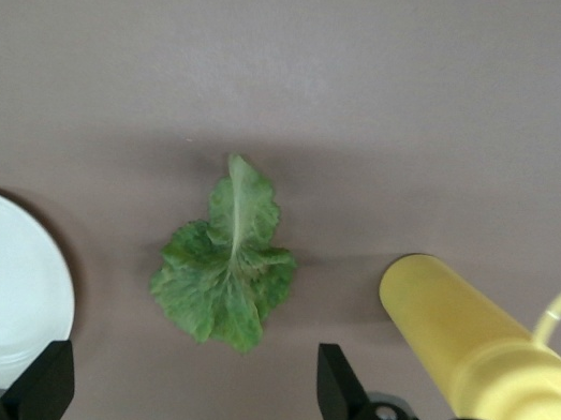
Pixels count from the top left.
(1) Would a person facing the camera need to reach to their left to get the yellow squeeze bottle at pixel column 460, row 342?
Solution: yes
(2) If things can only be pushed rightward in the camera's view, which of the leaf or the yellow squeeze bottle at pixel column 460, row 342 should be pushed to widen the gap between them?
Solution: the yellow squeeze bottle
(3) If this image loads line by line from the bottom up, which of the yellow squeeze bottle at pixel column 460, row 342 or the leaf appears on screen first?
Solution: the yellow squeeze bottle
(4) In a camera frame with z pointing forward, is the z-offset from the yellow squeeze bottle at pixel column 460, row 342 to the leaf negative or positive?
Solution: positive
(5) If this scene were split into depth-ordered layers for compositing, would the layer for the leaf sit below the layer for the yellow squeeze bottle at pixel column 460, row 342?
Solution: yes
